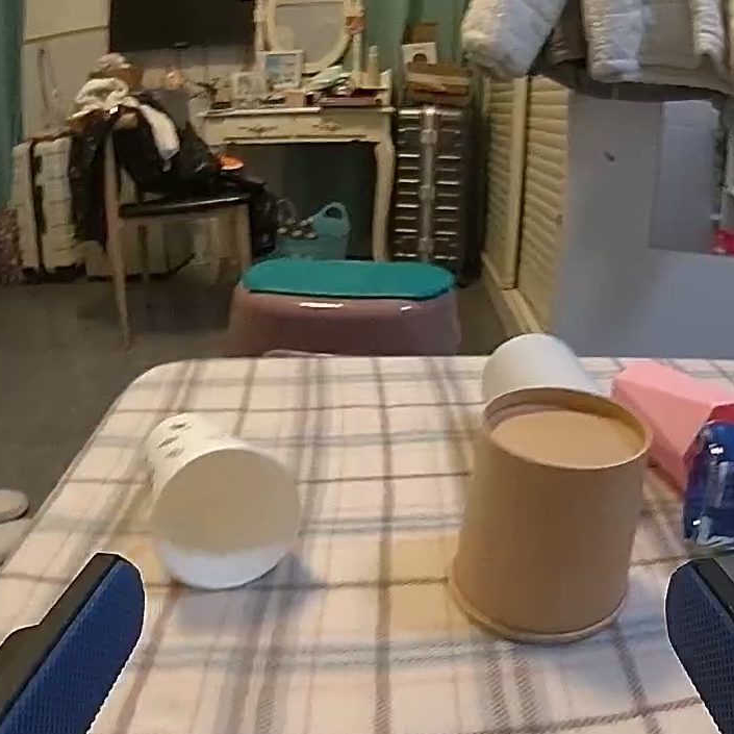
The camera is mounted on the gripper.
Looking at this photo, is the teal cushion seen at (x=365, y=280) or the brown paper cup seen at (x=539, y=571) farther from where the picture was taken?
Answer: the teal cushion
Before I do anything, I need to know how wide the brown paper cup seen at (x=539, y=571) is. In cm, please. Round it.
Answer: about 7 centimetres
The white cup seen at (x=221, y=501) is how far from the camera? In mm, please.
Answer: about 275 millimetres
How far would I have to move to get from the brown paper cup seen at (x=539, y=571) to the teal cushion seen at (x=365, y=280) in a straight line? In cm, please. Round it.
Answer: about 72 centimetres
